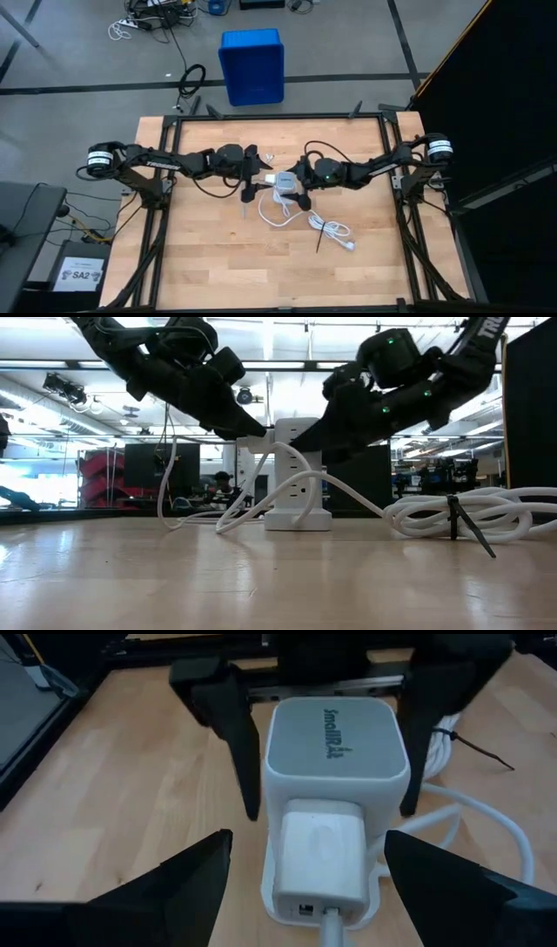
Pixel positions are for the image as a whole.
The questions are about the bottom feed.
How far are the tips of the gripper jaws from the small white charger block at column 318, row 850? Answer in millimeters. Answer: 8 millimeters
